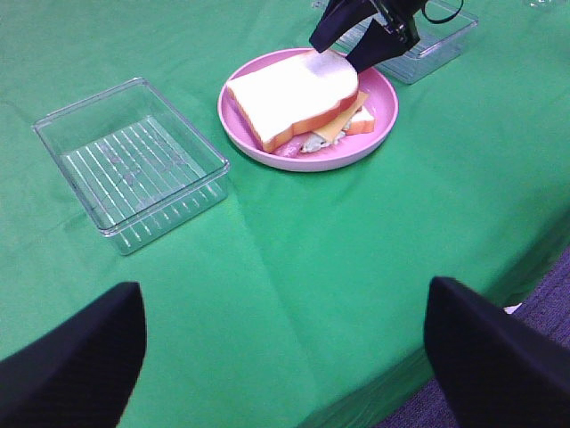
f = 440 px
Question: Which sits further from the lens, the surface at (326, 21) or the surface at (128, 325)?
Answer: The surface at (326, 21)

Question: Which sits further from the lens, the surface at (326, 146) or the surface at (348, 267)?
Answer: The surface at (326, 146)

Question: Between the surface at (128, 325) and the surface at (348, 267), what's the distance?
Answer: Around 318 millimeters

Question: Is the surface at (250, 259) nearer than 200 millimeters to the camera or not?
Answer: No

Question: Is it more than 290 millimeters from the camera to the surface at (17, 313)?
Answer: Yes

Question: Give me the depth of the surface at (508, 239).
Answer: Around 427 millimeters

